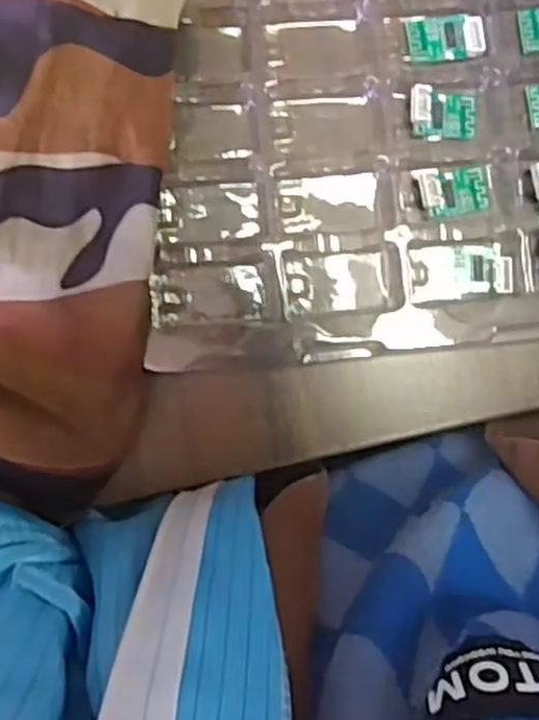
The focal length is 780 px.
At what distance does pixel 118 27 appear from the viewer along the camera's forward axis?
0.739 feet

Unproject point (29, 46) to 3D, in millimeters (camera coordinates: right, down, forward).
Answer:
(-67, -88, 212)

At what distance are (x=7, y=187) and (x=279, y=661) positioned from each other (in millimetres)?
141

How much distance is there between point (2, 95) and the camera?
0.692ft

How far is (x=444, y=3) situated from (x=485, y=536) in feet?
0.610

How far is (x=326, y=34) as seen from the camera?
28.6 centimetres

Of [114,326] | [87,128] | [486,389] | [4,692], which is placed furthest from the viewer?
[486,389]

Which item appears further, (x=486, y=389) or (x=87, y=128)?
(x=486, y=389)

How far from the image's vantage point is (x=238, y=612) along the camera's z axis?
210 millimetres

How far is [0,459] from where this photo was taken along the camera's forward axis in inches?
9.07

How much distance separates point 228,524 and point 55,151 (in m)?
0.120

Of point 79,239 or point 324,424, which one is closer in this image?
point 79,239

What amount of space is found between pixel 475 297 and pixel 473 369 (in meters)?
0.027

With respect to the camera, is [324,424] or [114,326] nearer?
[114,326]

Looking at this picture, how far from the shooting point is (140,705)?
188 millimetres

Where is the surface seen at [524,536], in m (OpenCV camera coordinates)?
(0.079, 0.053, 0.247)

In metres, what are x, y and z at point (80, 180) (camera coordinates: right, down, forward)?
(-0.056, -0.054, 0.232)

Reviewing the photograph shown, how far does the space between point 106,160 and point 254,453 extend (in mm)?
121

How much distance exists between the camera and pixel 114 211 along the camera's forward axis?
0.799 feet

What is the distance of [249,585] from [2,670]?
61 mm

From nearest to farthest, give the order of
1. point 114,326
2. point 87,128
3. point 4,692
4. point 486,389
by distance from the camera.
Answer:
1. point 4,692
2. point 87,128
3. point 114,326
4. point 486,389

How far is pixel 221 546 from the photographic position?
0.765 feet

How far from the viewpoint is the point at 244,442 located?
0.297m
